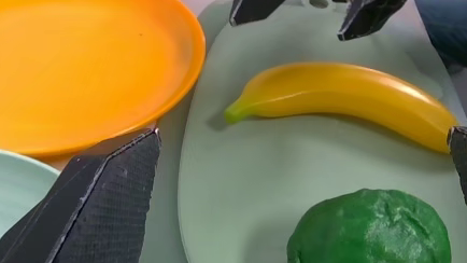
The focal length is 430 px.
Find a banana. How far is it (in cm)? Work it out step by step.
Pixel: (303, 87)
Edge pixels: (245, 87), (455, 117)
Size in the image = √((455 − 245)² + (117 − 87)²) = 212 px
True size ≈ 13.8 cm
Depth = focal length × true size / size in the image = 430 × 13.8 / 212 = 28.0 cm
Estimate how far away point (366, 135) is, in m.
0.28
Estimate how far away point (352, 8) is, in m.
0.21
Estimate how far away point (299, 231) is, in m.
0.18
